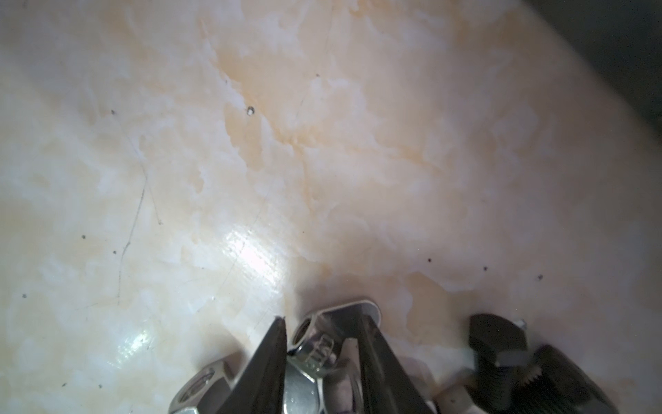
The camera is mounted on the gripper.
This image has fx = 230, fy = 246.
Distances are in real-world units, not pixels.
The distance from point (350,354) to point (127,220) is 5in.
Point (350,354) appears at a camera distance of 4in.
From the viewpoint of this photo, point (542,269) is 4in away.
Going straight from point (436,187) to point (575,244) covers 2in.
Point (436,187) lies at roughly 4in from the camera.
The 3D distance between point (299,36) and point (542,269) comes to 5in.
